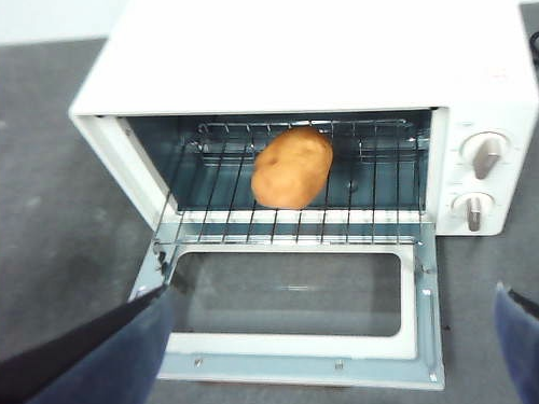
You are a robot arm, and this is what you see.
Question: how far left or right do the fingers have to go to be in line with the cream-white oven at <312, 32>
In cm, please. Just the number. Use signs: + is right.
Answer: -2.6

Question: distance left right from fingers to the brown-orange potato at <292, 168>? In cm, please. Just the number. Use signs: + is right.
Answer: -4.3

Question: find the forward offset of the cream-white oven at <312, 32> from the fingertips along the gripper's axis
In cm, please. Just the number.
Answer: 33.7

Question: if the hand moves 10 centimetres straight ahead, does it still fall short of the brown-orange potato at <292, 168>
Answer: Yes

